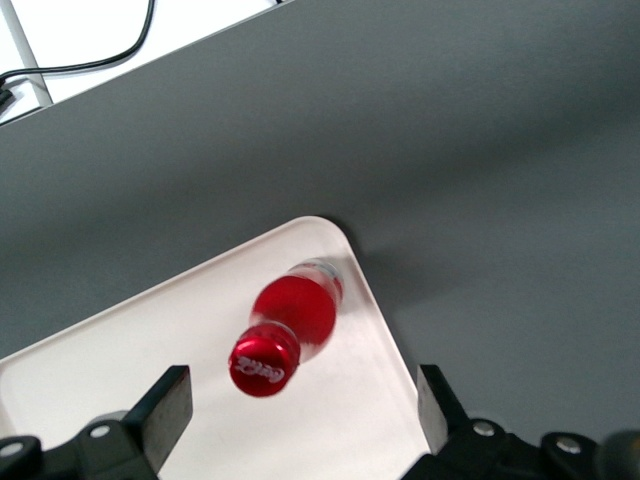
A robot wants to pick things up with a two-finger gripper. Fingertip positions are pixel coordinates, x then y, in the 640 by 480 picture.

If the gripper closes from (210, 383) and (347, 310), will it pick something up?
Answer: Yes

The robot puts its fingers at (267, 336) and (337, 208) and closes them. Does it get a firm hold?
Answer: No

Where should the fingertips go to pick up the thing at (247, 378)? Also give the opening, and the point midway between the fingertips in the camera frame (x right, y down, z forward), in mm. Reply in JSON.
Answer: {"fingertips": [[230, 316], [318, 370]], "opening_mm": 51, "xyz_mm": [-25, 51, 190]}

